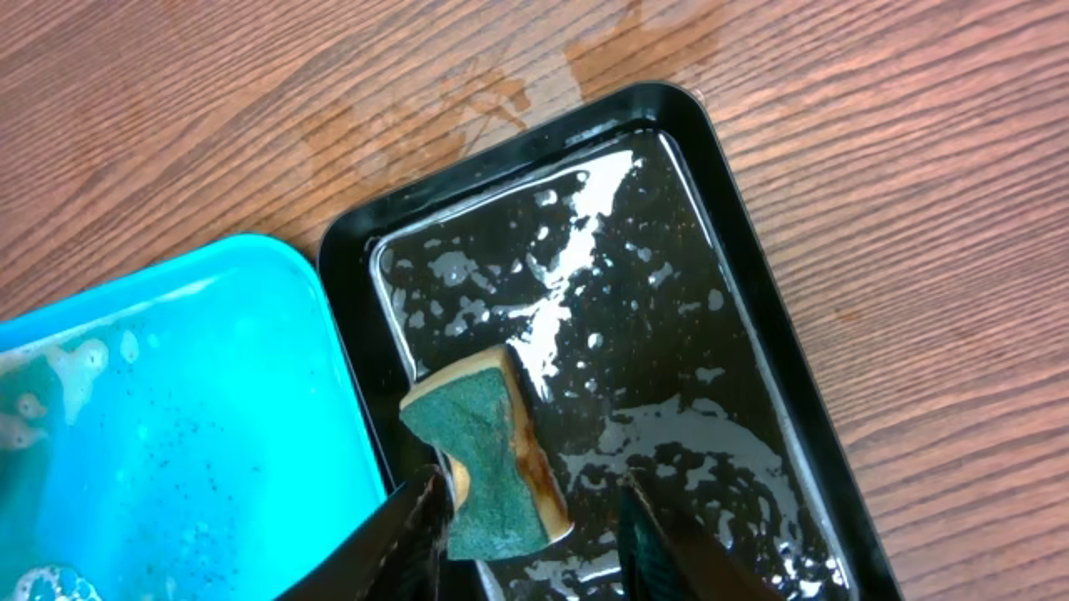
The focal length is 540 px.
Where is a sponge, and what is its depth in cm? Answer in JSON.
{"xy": [461, 408], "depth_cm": 25.1}
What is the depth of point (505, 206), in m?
0.275
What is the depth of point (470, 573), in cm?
27.5
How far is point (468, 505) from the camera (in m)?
0.254
